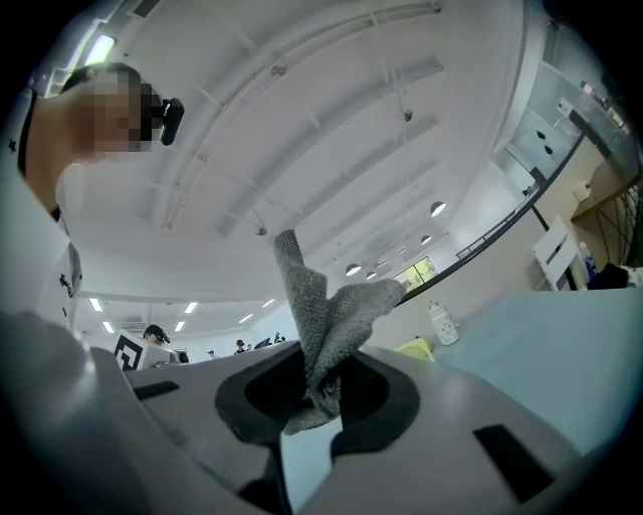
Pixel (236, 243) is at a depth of 321.8 cm.
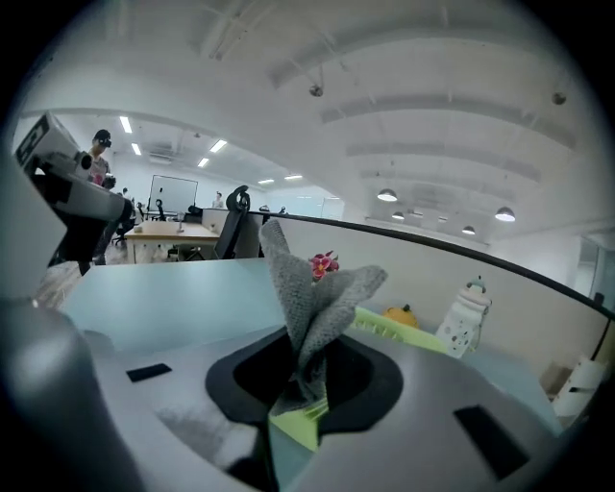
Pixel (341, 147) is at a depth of 352.2 cm.
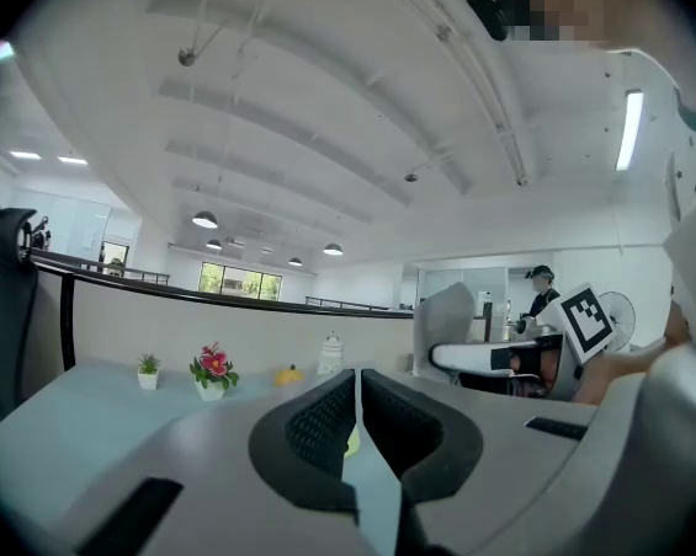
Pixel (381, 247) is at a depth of 505.8 cm.
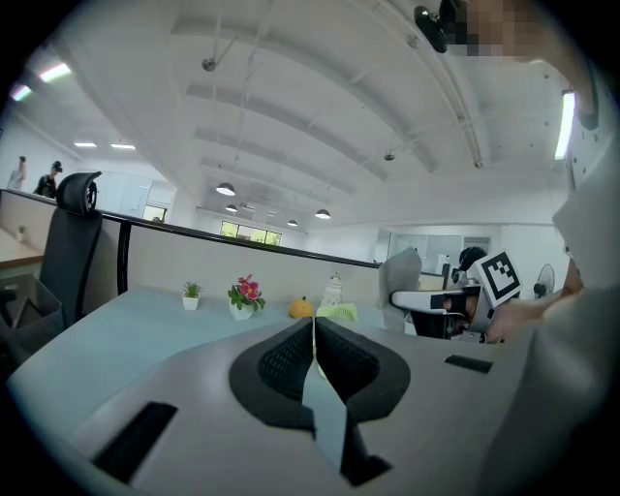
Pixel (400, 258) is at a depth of 20.4 cm.
